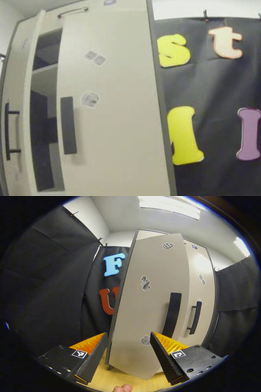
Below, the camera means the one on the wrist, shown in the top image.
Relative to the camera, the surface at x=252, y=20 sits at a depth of 1119 millimeters.
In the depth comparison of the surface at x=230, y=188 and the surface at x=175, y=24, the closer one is the surface at x=230, y=188.
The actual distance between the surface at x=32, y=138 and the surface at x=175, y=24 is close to 1023 millimeters.
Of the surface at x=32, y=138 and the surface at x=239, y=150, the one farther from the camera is the surface at x=239, y=150.
